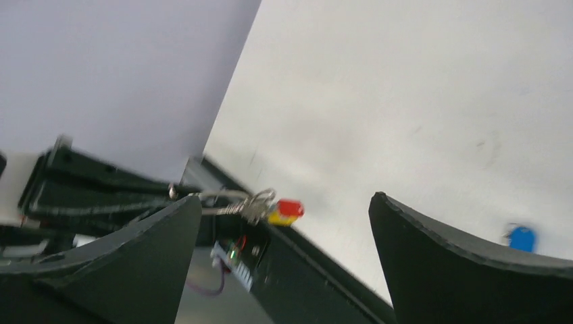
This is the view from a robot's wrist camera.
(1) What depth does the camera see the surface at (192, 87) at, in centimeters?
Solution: 73.4
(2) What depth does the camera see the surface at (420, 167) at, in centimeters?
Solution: 38.6
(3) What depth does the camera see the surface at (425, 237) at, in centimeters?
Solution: 8.9
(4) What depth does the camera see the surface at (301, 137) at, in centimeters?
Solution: 54.7
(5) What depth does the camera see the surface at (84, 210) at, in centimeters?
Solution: 23.7
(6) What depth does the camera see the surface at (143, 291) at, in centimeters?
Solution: 8.9
